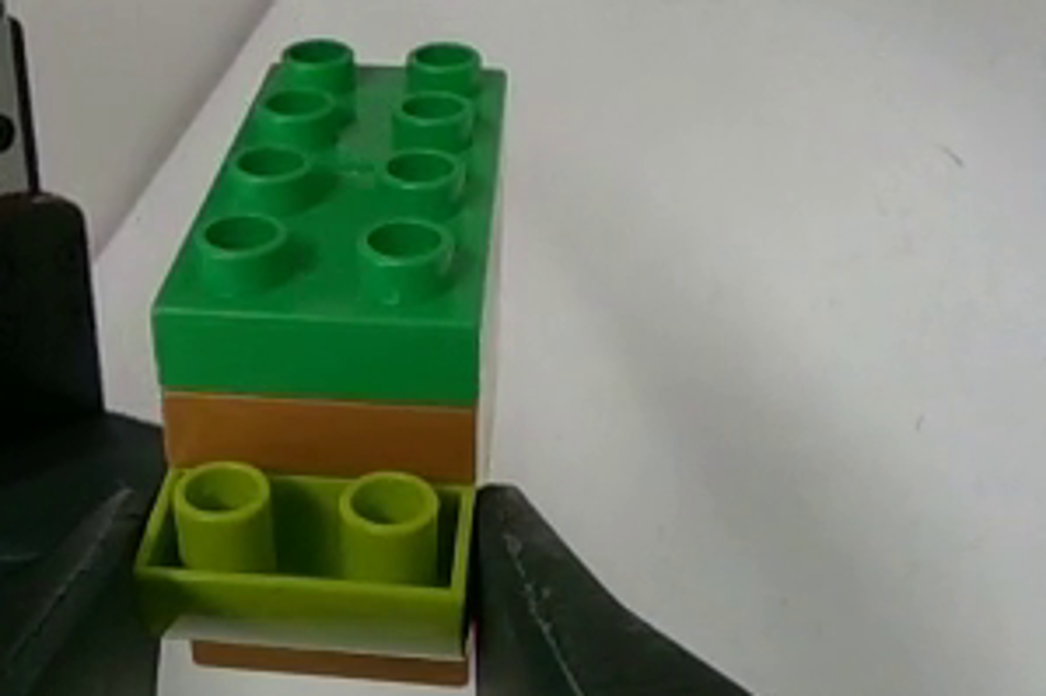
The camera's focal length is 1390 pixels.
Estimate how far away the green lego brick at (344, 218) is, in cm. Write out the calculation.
Real size ≈ 3.0 cm
Edges: (205, 207), (491, 231)
Size in the image = √((491 - 205)² + (231 - 207)²) = 287 px
Depth = focal length · real size / size in the image = 1390 · 3.0 / 287 = 14.5 cm
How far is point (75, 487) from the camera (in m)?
0.203
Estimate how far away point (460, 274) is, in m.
0.138
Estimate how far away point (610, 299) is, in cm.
50.0
